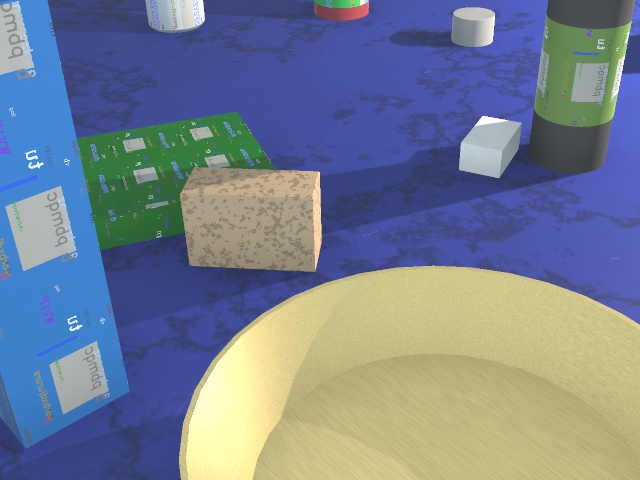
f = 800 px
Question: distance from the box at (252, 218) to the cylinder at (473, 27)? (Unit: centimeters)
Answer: 45.7 centimetres

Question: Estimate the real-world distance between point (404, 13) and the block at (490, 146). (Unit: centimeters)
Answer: 40.7 centimetres

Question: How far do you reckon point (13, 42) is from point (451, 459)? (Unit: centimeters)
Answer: 26.8 centimetres

